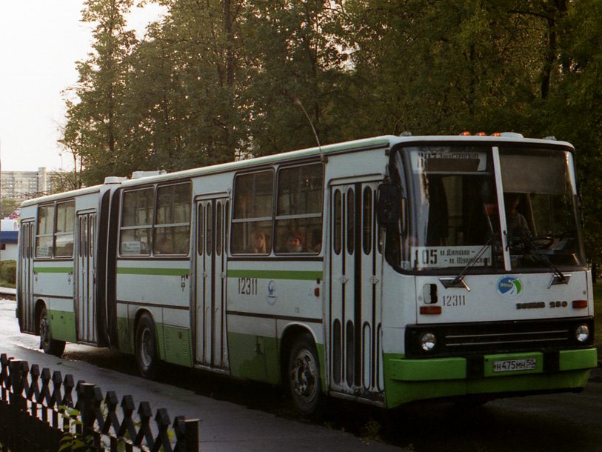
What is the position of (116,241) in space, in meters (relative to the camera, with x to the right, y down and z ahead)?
(-3.10, 0.25, 15.65)

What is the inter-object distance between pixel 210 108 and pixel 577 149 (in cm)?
1907

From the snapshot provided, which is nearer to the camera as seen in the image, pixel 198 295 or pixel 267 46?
pixel 198 295

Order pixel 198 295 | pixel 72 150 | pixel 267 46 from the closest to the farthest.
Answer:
pixel 198 295 < pixel 267 46 < pixel 72 150

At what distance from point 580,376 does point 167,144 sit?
33154mm

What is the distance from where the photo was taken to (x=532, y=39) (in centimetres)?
2787

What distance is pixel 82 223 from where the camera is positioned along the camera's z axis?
16.8 m

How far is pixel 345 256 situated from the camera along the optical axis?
9.62 meters

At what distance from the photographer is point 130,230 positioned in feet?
49.7

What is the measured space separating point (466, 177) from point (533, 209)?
830mm

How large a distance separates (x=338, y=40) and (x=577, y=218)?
2511cm

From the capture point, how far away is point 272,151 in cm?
3639

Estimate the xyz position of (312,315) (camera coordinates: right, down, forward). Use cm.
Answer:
(12, 97, 1013)

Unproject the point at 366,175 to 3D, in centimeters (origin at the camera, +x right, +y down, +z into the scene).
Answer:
(67, -51, 939)

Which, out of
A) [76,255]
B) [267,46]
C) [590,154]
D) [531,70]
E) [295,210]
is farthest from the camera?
[267,46]

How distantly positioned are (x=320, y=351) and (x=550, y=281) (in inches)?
98.7

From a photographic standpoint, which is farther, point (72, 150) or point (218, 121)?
point (72, 150)

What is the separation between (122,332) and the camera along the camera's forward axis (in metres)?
15.3

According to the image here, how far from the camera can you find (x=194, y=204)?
43.0 feet

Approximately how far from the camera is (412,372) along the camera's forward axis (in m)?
8.52

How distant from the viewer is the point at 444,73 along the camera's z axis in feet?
76.9

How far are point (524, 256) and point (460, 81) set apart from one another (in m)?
15.1

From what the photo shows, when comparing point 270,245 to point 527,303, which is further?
point 270,245
